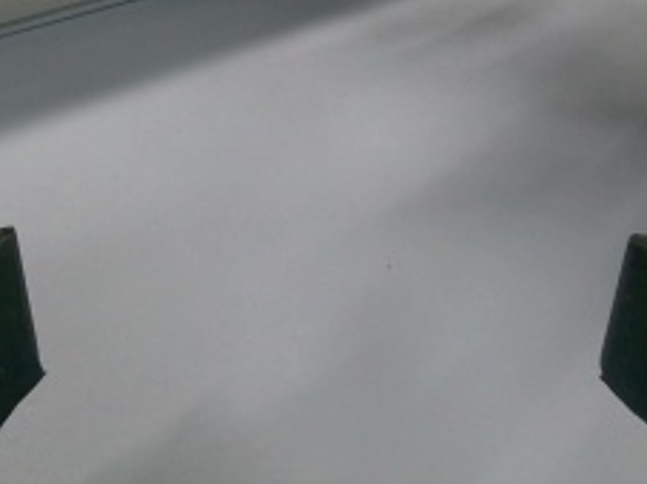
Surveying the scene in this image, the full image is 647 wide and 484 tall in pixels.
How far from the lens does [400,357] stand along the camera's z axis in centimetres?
16.3

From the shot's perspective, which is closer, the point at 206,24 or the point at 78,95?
the point at 78,95

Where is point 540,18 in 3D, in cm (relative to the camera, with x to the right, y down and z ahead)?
(10.1, -10.5, 30.4)

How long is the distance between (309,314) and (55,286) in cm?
6.6

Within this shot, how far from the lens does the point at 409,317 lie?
172 millimetres

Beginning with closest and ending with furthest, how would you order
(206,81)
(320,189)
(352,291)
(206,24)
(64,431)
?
(64,431), (352,291), (320,189), (206,81), (206,24)

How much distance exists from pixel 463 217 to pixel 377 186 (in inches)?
1.15

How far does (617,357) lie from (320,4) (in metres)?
0.216

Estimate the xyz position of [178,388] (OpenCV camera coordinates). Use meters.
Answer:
(-0.034, 0.035, 0.143)

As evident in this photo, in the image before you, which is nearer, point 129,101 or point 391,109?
point 129,101

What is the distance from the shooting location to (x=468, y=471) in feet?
0.482

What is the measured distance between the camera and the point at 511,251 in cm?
19.8

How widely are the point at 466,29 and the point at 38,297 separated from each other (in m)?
0.216

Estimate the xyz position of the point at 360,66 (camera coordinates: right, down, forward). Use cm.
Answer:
(1.4, -6.8, 24.6)

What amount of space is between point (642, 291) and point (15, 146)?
0.168 metres

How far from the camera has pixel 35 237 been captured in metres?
0.161

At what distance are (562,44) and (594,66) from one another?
0.060ft

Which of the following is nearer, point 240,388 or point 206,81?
point 240,388

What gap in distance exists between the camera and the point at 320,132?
215 mm

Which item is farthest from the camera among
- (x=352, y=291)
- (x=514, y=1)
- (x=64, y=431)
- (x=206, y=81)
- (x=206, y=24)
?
(x=514, y=1)

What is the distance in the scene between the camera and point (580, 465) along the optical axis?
0.155 meters

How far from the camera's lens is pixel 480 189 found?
0.214 meters

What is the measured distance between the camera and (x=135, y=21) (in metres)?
0.233
